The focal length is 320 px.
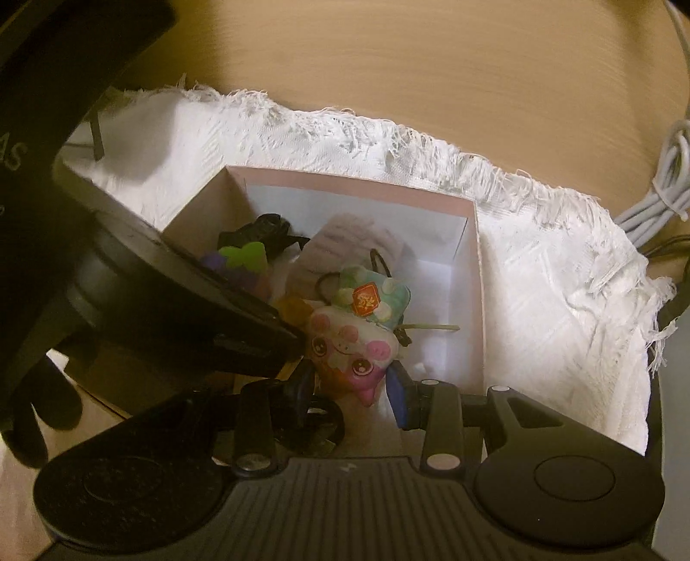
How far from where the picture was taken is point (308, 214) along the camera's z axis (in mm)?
260

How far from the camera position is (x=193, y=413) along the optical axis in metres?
0.070

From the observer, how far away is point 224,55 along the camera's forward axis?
233 millimetres

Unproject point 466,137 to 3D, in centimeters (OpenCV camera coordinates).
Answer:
(8.4, -11.5, 21.2)

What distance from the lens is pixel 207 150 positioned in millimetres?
261

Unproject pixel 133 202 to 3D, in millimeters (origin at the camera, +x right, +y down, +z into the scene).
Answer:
(-240, -96, 284)

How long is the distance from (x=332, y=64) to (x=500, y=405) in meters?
0.257

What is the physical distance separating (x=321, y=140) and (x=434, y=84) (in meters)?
0.106

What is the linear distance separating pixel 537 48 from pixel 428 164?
0.129 m

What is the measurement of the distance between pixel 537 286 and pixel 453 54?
17.9cm

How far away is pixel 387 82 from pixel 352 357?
0.650ft

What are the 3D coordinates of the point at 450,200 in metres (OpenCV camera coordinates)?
(0.070, -0.065, 0.220)

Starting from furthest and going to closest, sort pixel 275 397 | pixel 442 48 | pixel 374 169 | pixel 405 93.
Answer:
pixel 374 169 > pixel 405 93 > pixel 442 48 > pixel 275 397

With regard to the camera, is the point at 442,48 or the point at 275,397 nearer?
the point at 275,397

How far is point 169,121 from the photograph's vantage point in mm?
269

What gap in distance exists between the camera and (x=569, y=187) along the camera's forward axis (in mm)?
192

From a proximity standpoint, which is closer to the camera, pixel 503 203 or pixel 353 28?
pixel 353 28

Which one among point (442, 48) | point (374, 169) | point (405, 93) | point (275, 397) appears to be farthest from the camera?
point (374, 169)

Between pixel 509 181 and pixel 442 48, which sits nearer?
pixel 442 48

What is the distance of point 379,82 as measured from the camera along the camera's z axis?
209 mm

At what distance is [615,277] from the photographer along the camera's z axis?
0.183 meters

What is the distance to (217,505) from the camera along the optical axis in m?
0.043

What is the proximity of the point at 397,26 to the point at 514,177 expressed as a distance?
0.463 feet
